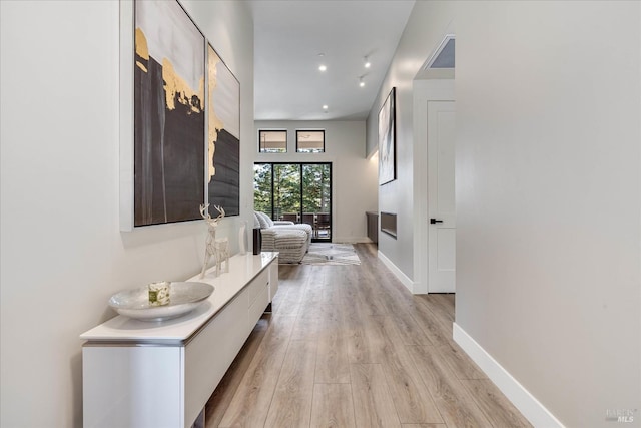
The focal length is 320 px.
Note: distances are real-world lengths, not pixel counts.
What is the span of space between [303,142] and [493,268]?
7365 millimetres

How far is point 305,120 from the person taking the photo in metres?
8.56

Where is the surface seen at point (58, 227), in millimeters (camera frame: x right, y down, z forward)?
(-893, 44, 1076)

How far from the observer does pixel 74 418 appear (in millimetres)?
1146

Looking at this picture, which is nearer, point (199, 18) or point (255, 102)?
point (199, 18)

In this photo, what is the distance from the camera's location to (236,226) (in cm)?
304

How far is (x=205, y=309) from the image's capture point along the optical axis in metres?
1.39

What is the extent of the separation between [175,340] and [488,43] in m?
2.21

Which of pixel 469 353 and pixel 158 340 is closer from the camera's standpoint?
pixel 158 340

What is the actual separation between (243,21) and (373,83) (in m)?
3.15

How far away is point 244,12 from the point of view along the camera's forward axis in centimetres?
340

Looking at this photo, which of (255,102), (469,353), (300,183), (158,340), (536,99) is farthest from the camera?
(300,183)

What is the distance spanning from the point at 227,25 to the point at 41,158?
2356mm

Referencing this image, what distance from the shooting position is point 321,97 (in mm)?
6742

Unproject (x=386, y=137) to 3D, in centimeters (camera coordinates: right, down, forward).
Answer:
(110, -127, 527)

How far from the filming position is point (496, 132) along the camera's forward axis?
1773 millimetres

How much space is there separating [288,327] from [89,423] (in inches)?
62.9

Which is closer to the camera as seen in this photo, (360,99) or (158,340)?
(158,340)

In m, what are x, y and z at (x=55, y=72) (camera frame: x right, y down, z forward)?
(-0.89, -0.48, 1.07)

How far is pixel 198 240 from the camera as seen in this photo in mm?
2141

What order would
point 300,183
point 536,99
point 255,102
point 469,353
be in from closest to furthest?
point 536,99 → point 469,353 → point 255,102 → point 300,183

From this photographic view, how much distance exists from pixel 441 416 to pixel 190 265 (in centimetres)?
163

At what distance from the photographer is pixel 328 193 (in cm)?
869
